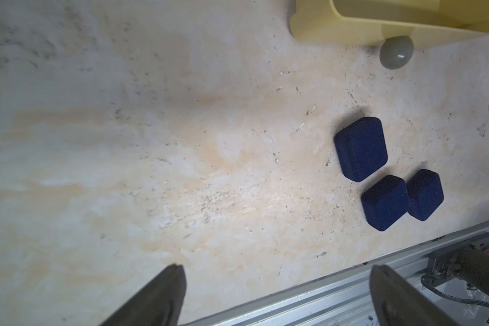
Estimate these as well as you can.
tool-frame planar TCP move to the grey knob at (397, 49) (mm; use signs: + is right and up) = 116, 87
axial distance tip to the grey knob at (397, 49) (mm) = 145
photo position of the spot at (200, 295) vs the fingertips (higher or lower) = lower
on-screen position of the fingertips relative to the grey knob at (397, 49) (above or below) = below
